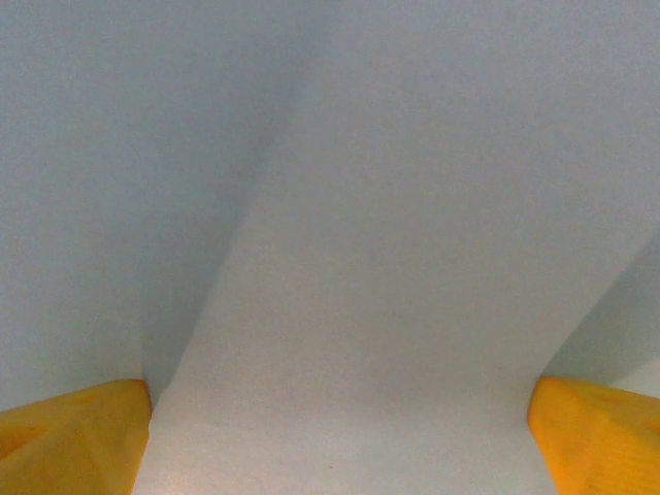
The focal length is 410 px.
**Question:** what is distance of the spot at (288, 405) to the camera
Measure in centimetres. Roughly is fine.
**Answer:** 9 cm

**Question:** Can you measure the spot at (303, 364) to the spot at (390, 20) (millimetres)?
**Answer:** 69 mm

